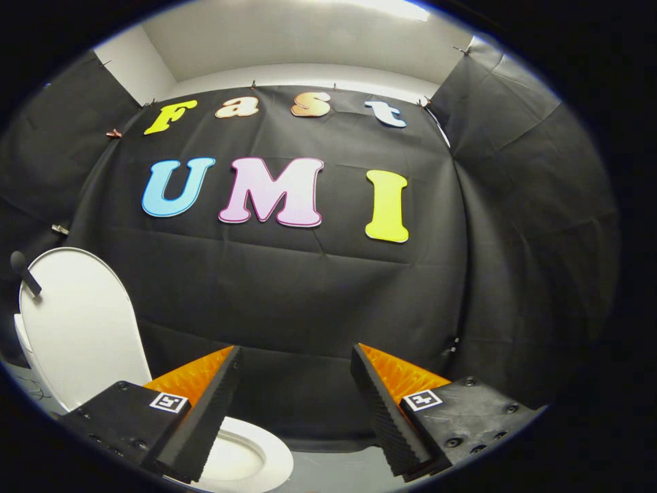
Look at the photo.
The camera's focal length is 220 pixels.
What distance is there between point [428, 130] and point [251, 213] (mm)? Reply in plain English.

Measured point to point, point [428, 130] and point [251, 213] are 1059 mm apart.

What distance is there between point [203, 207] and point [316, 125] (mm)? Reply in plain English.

Measured point to point, point [203, 207] and point [316, 125] are 647 mm apart.

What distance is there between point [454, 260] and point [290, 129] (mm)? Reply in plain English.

Measured point to point, point [454, 260] and point [290, 129] are 923 mm apart.

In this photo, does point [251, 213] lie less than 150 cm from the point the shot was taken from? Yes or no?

yes

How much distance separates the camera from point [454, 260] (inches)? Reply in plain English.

From the viewpoint of this photo, point [454, 260] is 29.8 in away.

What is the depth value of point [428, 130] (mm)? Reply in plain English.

The camera is separated from point [428, 130] by 992 mm.

